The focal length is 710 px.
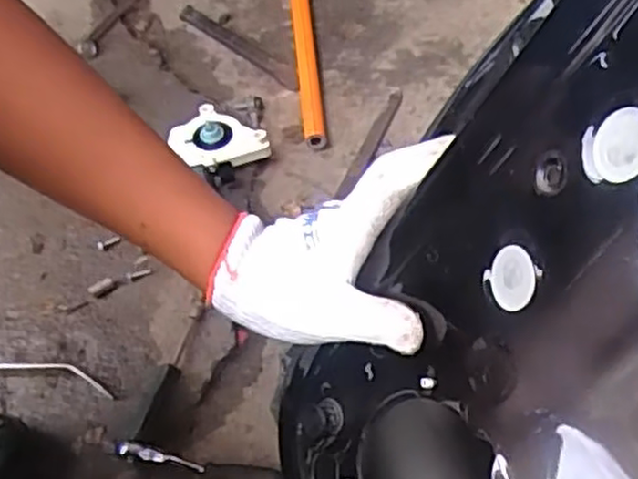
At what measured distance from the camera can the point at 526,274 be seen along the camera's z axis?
33.2 centimetres

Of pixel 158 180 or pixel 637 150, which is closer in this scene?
pixel 637 150

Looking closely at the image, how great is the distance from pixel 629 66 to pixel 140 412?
0.55 meters

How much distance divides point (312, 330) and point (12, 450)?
1.232 ft

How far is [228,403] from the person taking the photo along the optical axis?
0.70 metres

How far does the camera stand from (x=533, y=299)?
1.076ft

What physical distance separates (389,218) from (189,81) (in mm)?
620

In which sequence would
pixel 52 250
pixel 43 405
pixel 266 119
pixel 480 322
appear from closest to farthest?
1. pixel 480 322
2. pixel 43 405
3. pixel 52 250
4. pixel 266 119

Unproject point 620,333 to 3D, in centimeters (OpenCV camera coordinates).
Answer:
(13.0, 4.1, 29.4)

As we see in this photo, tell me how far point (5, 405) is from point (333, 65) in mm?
535

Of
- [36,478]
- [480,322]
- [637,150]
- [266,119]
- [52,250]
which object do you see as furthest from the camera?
[266,119]

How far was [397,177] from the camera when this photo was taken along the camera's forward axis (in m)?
0.41

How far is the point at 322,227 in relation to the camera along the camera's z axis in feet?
1.39

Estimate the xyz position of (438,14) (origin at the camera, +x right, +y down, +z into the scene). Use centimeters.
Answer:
(15.7, -28.7, 93.6)

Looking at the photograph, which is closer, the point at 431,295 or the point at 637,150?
the point at 637,150

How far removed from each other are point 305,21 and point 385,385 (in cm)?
65.6

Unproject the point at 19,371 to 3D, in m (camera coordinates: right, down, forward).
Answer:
(-0.291, 0.132, 0.733)

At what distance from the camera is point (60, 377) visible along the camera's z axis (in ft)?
2.38

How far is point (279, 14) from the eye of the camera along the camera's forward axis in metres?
0.98

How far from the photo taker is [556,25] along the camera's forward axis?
1.059 feet

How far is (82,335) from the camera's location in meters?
0.76

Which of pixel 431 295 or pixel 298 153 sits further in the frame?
pixel 298 153

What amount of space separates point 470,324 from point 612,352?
0.08 meters
